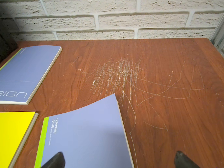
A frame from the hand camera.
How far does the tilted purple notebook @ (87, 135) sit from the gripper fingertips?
11.6 centimeters

